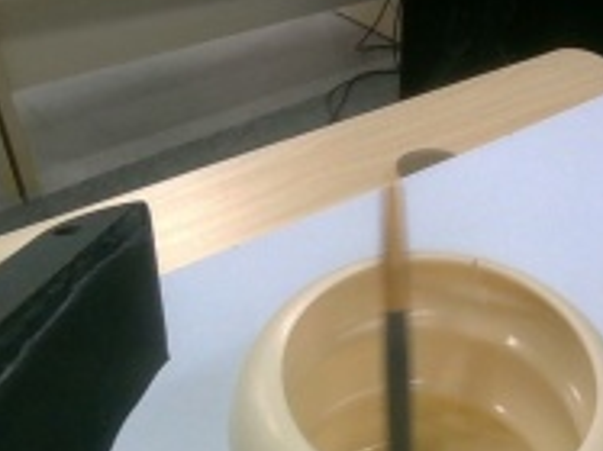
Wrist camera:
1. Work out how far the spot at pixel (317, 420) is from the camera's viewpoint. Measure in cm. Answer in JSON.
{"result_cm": 21.6}
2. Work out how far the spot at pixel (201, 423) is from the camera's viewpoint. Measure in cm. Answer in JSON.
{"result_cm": 28.1}
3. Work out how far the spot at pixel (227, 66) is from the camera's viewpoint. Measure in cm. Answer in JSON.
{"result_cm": 184.0}
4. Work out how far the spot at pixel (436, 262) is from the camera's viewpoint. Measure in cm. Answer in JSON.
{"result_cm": 20.2}
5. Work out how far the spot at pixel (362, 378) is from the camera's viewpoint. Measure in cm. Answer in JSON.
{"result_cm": 22.1}
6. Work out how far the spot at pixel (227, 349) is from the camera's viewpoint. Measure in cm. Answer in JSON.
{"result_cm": 30.9}
